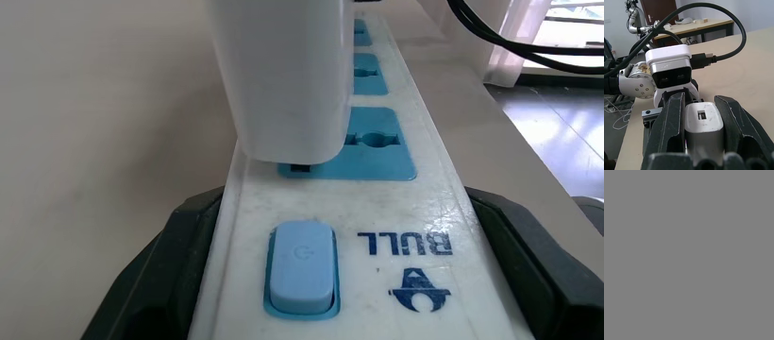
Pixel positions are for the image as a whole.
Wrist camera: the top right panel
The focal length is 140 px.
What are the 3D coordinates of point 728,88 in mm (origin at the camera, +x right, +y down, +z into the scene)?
(74, 7, 259)

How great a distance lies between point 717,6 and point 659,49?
10.0 cm

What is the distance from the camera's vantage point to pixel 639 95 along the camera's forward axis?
0.810 feet

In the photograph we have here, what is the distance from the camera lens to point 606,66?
232mm

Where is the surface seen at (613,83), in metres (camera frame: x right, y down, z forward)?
(-0.127, -0.002, 0.233)

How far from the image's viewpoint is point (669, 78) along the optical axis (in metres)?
0.151

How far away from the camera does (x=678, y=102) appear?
7.6 cm

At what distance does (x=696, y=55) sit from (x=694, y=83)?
8.7cm

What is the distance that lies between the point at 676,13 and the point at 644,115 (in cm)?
11.7

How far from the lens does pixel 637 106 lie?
0.908ft

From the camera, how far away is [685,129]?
0.244ft

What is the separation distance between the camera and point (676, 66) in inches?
5.40

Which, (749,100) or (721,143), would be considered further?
(749,100)

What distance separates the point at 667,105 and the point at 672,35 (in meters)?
0.127

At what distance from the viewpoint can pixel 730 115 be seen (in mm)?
71

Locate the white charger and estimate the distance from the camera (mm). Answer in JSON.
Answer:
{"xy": [703, 122], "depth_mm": 78}

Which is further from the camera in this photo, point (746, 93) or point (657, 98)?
point (746, 93)
